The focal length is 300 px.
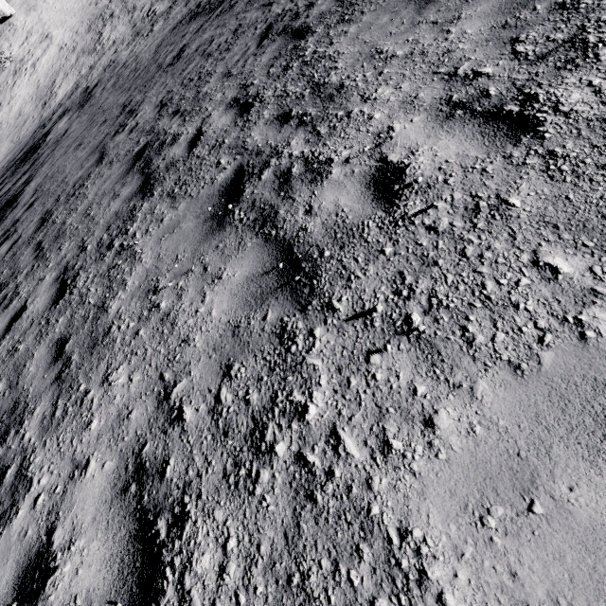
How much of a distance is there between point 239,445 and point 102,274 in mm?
3470

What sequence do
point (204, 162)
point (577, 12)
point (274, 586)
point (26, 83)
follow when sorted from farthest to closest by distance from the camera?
point (26, 83) > point (204, 162) > point (577, 12) > point (274, 586)

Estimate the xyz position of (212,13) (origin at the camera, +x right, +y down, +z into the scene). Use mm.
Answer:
(-3593, -11494, 12039)

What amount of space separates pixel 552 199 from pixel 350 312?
151 centimetres

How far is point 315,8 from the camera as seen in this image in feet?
20.3

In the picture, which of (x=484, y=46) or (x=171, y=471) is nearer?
(x=171, y=471)

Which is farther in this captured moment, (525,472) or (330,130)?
(330,130)

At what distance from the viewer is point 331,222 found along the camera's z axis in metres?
2.73

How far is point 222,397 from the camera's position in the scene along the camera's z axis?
2.28 m

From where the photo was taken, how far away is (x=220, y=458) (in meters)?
2.04

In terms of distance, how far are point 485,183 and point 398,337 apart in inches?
54.7

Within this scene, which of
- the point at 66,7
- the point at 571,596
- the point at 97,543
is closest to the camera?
the point at 571,596

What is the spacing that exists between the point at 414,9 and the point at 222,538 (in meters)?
6.20

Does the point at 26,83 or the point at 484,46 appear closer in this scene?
the point at 484,46

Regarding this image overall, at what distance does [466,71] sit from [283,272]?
2753mm

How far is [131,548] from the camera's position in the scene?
1.97 m

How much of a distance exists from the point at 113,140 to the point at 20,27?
147 feet

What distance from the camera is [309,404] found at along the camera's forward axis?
6.46 feet

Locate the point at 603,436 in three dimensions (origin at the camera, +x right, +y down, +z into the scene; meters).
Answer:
(1.33, 0.59, 1.34)

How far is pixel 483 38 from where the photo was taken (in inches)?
125

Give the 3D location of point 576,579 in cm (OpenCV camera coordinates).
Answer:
(106, 107, 117)

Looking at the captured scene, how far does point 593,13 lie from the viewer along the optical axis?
2.70 metres

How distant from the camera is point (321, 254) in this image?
2.59 m
